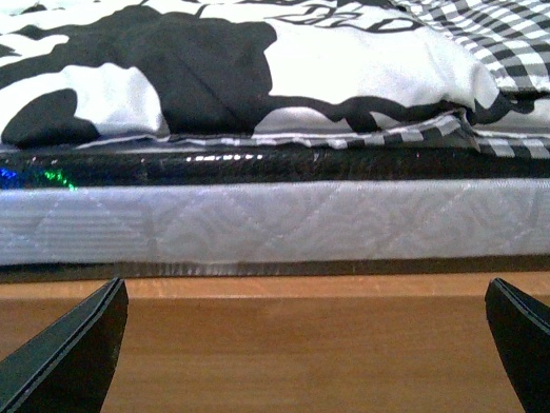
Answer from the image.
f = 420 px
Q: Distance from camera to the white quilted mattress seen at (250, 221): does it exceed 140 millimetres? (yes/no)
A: Yes
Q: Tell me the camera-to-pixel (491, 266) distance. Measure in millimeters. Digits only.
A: 273
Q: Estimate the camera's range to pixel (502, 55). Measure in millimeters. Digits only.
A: 270
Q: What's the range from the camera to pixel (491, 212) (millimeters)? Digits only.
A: 255
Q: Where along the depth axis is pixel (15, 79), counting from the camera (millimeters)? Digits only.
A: 244
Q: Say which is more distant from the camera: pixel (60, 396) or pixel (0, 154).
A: pixel (0, 154)
